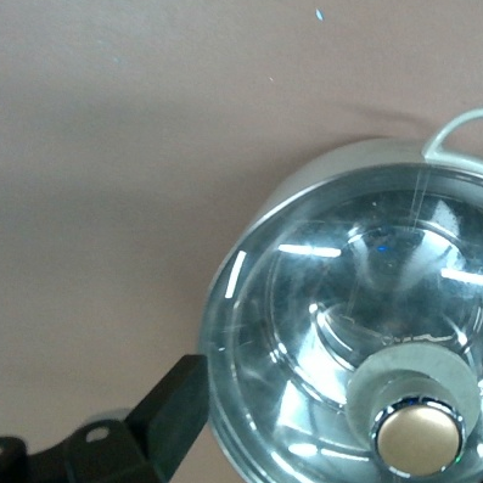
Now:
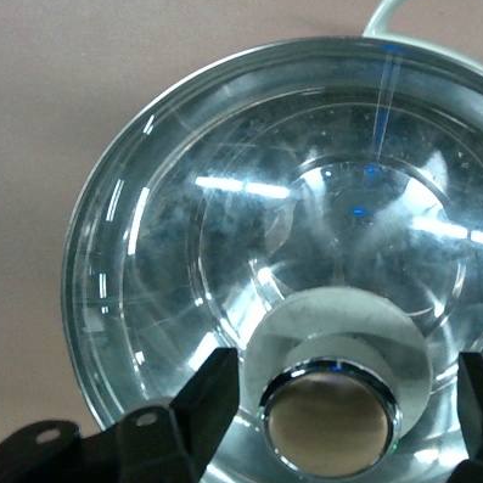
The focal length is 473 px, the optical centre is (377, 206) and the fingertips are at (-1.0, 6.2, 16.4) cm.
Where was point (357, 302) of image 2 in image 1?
[430, 352]
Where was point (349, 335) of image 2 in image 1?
[424, 376]
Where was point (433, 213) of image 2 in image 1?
[459, 266]
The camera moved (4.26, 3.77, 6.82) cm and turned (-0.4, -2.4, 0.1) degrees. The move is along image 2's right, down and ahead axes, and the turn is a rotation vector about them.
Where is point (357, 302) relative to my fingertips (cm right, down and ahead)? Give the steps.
In image 1: (430, 352)
Lens distortion: small
Without the rotation = (430, 352) rotated by (0.4, 2.4, -0.1) degrees = (450, 349)
Shift in x = 450 - 357 = 93 px
Pixels from centre = 450 - 377 = 73 px
Depth = (focal length * move right - pixels from centre * move ahead) / shift = (473 * 4.26 - 73 * 6.82) / 93 = (2014.98 - 497.86) / 93 = 1517.12 / 93 = 16.3 cm
Right of the camera = (x - centre x) * depth / focal length = (357 - 377) * 16.3 / 473 = -0.7 cm
Down from the camera = (y - centre y) * depth / focal length = (302 - 206) * 16.3 / 473 = 3.3 cm
Offset = (right, down, depth) - fingertips = (-0.7, 3.3, 16.3) - (-1.0, 6.2, 16.4) = (0.3, -2.9, -0.1) cm
Would the fingertips close on that exact spot? no
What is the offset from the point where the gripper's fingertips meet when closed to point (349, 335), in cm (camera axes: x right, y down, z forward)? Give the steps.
In image 1: (424, 376)
Lens distortion: small
Without the rotation = (424, 376) rotated by (0.4, 2.4, -0.1) degrees = (444, 373)
Shift in x = 444 - 349 = 95 px
Pixels from centre = 444 - 377 = 67 px
Depth = (focal length * move right - pixels from centre * move ahead) / shift = (473 * 4.26 - 67 * 6.82) / 95 = (2014.98 - 456.94) / 95 = 1558.04 / 95 = 16.4 cm
Right of the camera = (x - centre x) * depth / focal length = (349 - 377) * 16.4 / 473 = -1.0 cm
Down from the camera = (y - centre y) * depth / focal length = (335 - 206) * 16.4 / 473 = 4.5 cm
Offset = (right, down, depth) - fingertips = (-1.0, 4.5, 16.4) - (-1.0, 6.2, 16.4) = (0.0, -1.7, 0.0) cm
Would the fingertips close on that exact spot? maybe
